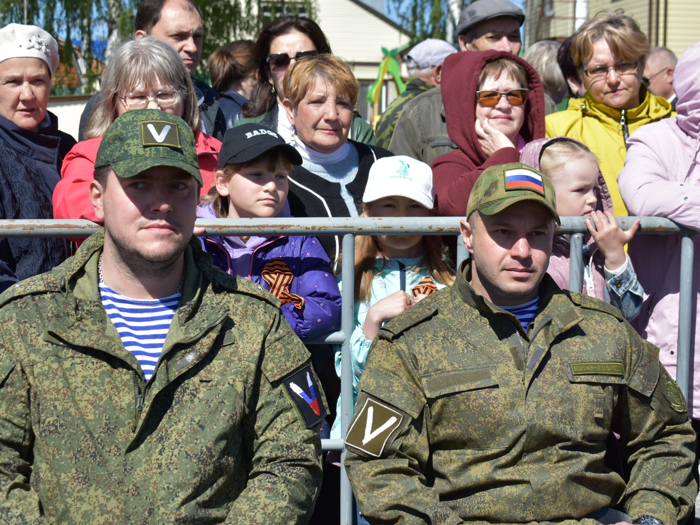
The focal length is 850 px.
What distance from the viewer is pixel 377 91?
15.3 metres

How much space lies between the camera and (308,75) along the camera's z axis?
429 centimetres

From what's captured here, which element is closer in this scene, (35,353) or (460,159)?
(35,353)

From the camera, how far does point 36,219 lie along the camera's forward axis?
322 centimetres

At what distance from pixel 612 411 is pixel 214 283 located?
1442 mm

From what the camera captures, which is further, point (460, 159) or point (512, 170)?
point (460, 159)

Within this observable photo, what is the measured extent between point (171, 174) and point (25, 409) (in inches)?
33.8

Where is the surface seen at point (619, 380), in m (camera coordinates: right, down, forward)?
(0.92, 0.40, 2.91)

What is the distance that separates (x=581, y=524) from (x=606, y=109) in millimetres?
2596

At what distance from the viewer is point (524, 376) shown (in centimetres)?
282

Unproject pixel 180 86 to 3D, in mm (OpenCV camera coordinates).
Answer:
(-777, -807, 3884)

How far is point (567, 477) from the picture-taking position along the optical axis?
279cm

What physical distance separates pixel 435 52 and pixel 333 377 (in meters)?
4.20

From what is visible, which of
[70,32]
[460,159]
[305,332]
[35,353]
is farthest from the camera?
[70,32]

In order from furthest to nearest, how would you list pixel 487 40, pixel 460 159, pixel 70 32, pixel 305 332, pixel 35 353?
1. pixel 70 32
2. pixel 487 40
3. pixel 460 159
4. pixel 305 332
5. pixel 35 353

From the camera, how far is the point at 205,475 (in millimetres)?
2544

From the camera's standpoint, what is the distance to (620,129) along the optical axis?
4.62 metres

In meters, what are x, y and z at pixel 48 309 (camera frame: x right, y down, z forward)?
(-0.94, 0.15, 2.64)

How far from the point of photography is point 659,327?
144 inches

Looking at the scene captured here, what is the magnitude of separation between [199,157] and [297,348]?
158cm

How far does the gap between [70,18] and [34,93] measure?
1613cm

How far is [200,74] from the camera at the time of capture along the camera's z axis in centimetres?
1789

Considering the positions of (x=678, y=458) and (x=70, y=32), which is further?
(x=70, y=32)
